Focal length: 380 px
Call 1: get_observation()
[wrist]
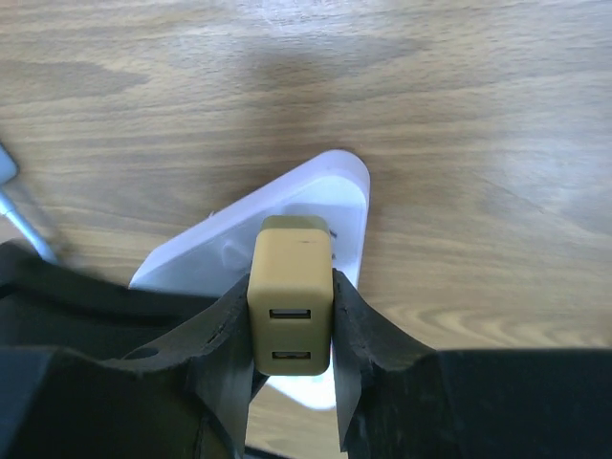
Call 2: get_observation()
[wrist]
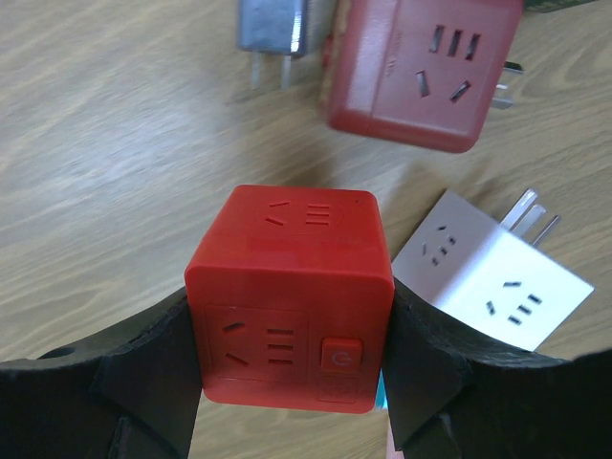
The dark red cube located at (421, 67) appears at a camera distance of 13.1 cm.
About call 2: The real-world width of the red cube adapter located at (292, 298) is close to 5.8 cm.
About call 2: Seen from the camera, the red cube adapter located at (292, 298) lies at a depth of 10.5 cm.
